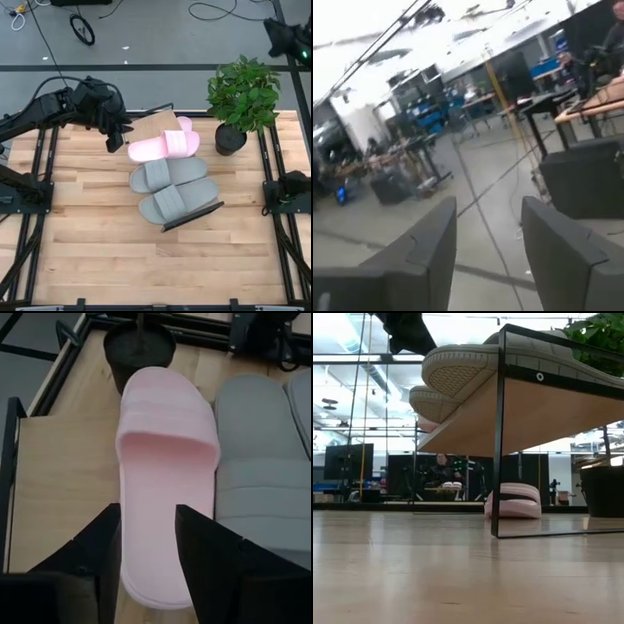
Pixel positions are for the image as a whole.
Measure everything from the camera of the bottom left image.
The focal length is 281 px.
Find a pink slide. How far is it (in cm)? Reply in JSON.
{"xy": [161, 450], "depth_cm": 25.5}
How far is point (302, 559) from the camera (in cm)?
21.9
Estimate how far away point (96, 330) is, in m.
0.629
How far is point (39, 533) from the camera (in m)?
0.266
